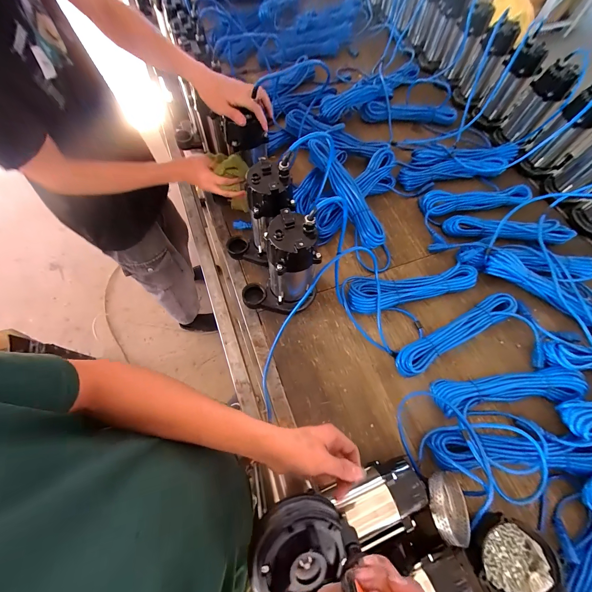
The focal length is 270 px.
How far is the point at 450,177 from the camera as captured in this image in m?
0.90

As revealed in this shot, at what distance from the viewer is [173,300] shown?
1129mm

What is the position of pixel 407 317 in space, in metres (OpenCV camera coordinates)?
(0.283, 0.055, 0.694)

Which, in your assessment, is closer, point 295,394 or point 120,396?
point 120,396

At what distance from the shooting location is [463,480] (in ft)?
1.86

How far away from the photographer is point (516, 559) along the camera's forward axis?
0.49 meters

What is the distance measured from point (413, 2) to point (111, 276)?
1958mm

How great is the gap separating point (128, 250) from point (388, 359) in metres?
0.80

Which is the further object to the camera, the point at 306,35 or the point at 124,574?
the point at 306,35

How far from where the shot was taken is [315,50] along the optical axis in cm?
123.6

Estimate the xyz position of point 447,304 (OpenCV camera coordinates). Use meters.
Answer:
(0.402, 0.021, 0.724)

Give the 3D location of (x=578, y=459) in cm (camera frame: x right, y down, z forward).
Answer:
(57.4, 33.3, 55.5)

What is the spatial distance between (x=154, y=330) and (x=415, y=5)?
1.97 meters

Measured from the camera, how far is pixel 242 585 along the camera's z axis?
0.37 m

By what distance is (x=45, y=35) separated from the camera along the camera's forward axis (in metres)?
0.50

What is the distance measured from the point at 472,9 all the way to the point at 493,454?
1393mm

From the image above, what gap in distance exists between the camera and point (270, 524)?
317mm

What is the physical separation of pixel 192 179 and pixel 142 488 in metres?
0.59

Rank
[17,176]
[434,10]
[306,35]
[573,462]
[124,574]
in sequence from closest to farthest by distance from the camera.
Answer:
[124,574] < [573,462] < [434,10] < [306,35] < [17,176]

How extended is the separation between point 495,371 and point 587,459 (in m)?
0.21

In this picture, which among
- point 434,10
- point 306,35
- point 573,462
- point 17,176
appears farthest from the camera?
point 17,176

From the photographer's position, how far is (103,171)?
56.8 cm
